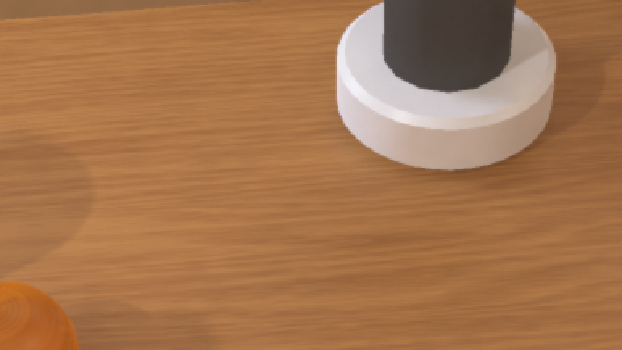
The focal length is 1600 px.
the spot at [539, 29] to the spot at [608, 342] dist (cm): 18.4
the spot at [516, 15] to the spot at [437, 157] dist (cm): 9.7
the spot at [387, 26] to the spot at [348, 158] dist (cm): 7.1
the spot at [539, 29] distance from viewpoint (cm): 83.8
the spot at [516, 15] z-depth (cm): 84.7
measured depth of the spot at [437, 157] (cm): 80.3
